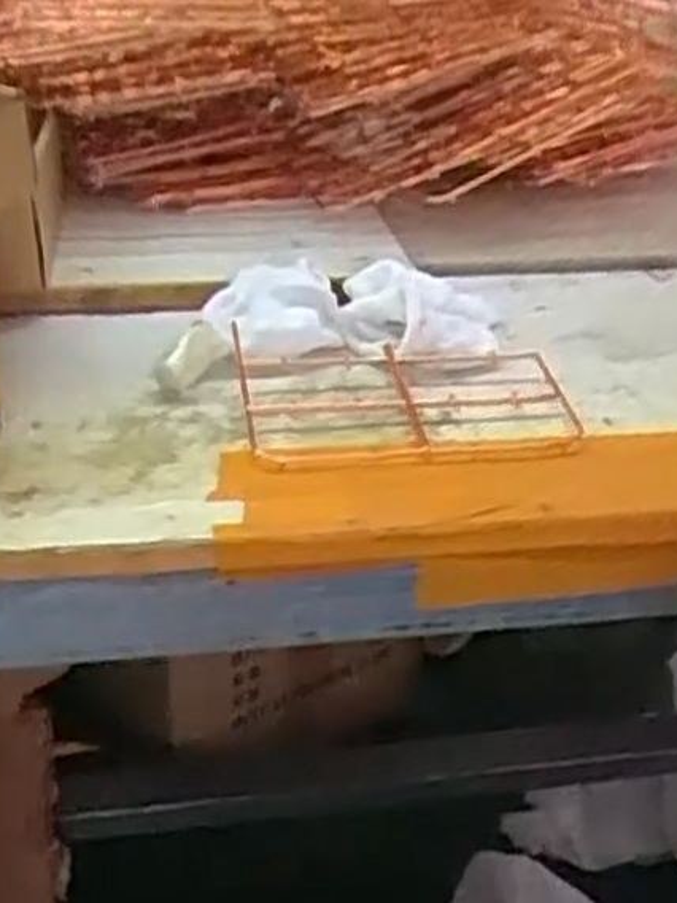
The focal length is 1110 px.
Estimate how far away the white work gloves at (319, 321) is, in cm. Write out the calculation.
Edge pixels: (160, 362), (495, 321)
Physical span ≈ 20.0 cm
Span in pixels = √((495 − 160)² + (362 − 321)²) = 337 px
Depth = focal length × physical span / span in pixels = 1110 × 20.0 / 337 = 65.9 cm
